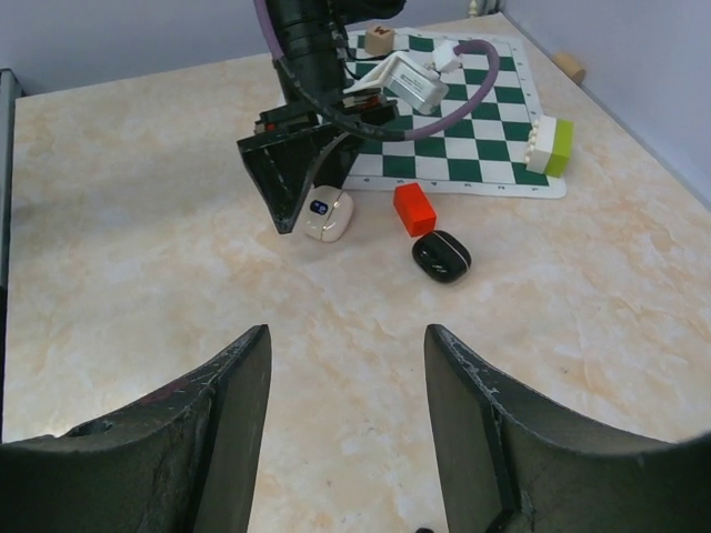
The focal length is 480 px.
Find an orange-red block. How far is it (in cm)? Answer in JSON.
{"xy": [411, 202], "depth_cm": 47.9}
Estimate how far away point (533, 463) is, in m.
0.060
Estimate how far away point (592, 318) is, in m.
0.439
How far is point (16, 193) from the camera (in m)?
0.503
